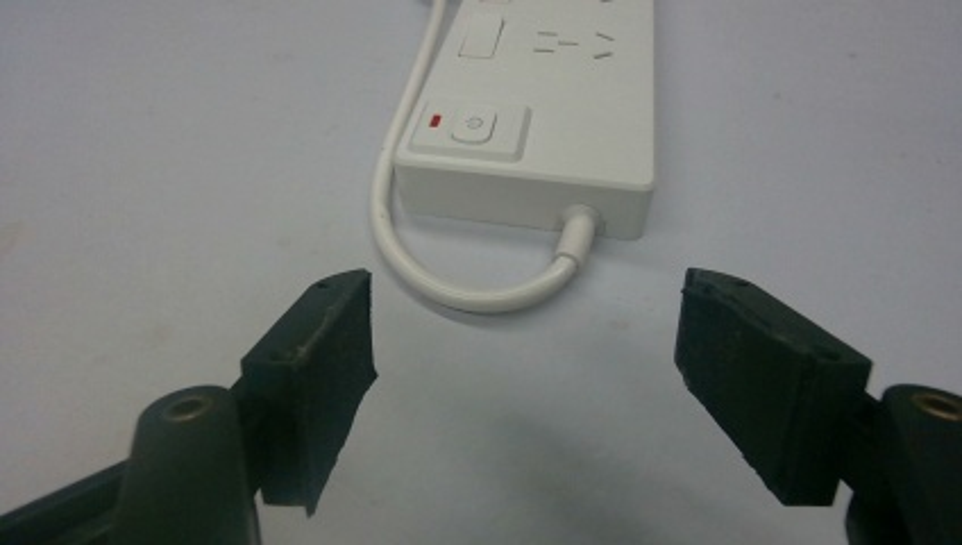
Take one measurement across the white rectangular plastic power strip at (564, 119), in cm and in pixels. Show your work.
Physical size ≈ 8.4 cm
Endpoints: (411, 119), (652, 119)
Size in the image = 652 − 411 = 241 px
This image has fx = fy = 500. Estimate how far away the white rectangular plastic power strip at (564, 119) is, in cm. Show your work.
Distance from the camera = focal length × physical size / size in the image = 500 × 8.4 / 241 = 17.4 cm
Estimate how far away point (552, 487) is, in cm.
12.6
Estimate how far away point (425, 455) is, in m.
0.132
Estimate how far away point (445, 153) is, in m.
0.164
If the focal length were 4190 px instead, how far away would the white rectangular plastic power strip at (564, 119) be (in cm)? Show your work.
Distance from the camera = focal length × physical size / size in the image = 4190 × 8.4 / 241 = 146.0 cm
